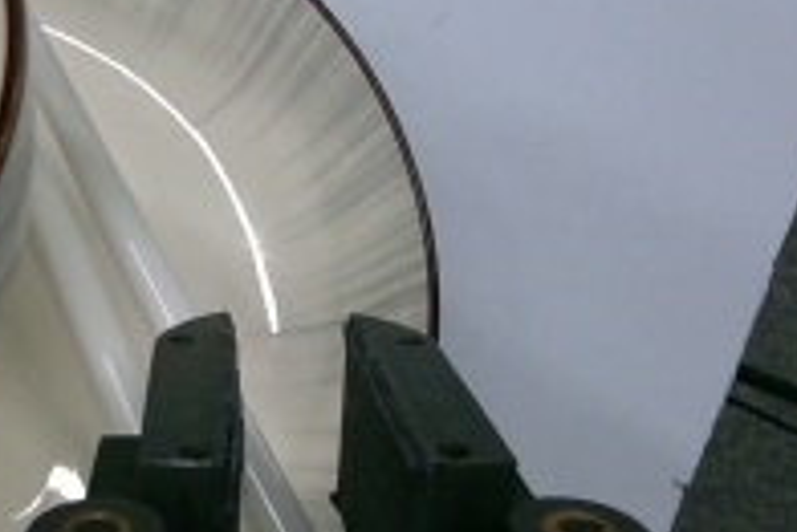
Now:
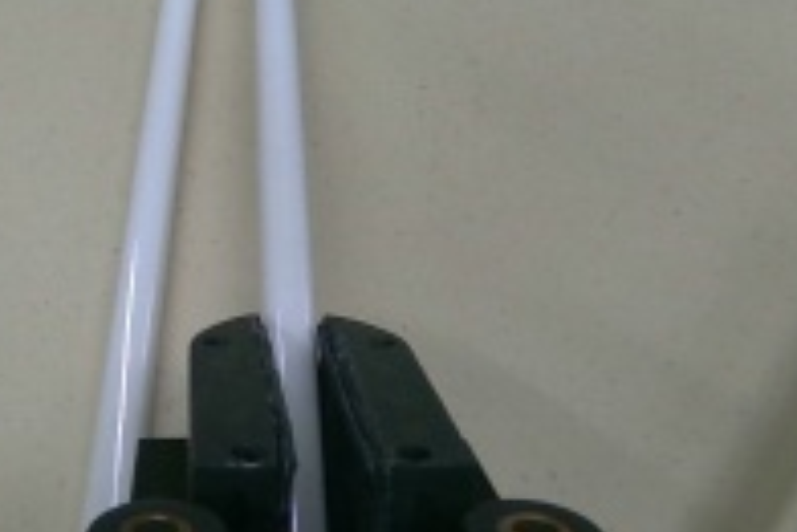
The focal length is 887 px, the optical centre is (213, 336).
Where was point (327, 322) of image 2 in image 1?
on the gripper
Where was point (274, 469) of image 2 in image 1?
on the gripper
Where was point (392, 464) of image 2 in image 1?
on the gripper
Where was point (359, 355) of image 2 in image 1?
on the gripper
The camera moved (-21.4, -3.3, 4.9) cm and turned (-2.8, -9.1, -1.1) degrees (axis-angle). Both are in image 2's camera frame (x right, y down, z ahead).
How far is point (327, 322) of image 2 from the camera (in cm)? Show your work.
Same point in image 1: it moves with the camera, so can't triangulate
Depth by eye ≈ 9.7 cm
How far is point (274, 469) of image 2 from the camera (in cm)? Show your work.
Same point in image 1: it moves with the camera, so can't triangulate
Depth by eye ≈ 7.5 cm
